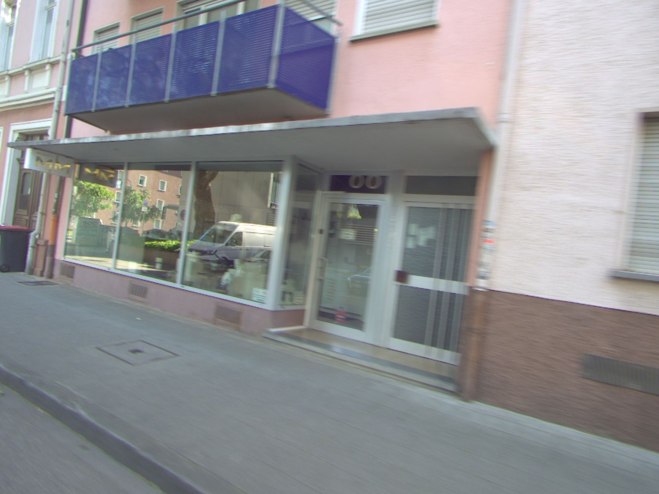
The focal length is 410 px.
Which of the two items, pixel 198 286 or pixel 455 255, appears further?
pixel 198 286

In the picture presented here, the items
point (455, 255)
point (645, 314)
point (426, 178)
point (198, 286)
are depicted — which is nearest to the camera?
point (645, 314)

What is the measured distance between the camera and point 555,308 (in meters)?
3.86

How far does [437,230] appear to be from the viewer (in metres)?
5.45

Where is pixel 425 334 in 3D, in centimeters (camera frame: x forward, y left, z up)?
(542, -130, -114)

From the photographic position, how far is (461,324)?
5.12m

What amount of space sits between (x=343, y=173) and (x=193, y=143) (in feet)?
7.34

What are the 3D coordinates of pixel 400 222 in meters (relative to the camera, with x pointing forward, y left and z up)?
(5.72, -1.00, 0.33)

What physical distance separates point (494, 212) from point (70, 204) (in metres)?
8.97

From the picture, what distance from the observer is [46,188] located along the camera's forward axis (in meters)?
9.84

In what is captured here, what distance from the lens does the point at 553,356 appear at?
3.83m

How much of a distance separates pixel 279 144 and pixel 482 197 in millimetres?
2647

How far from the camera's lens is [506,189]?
423 centimetres

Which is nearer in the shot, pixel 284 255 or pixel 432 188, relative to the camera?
pixel 432 188

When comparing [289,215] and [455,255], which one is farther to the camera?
[289,215]

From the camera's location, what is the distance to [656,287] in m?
3.46

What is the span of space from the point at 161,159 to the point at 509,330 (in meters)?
6.42

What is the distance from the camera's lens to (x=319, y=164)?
617 cm

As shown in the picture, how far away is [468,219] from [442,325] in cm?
138

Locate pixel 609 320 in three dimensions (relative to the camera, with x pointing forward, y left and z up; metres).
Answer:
(3.60, -2.56, -0.64)

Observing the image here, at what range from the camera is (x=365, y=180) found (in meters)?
6.11

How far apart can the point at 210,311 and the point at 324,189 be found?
2589mm

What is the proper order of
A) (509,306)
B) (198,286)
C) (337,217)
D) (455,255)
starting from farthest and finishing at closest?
(337,217) > (198,286) > (455,255) > (509,306)
